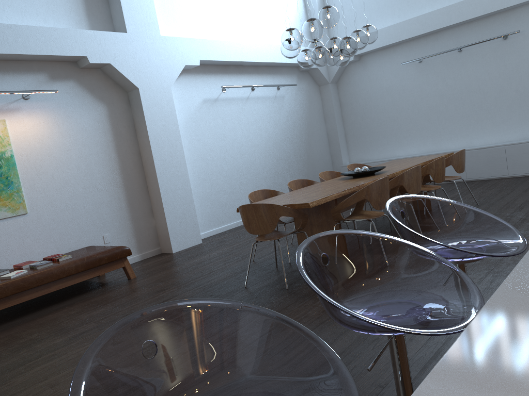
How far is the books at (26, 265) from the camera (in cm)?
550.2
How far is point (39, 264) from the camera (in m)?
5.286
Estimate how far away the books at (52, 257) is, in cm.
574.8
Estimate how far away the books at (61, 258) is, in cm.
553.9
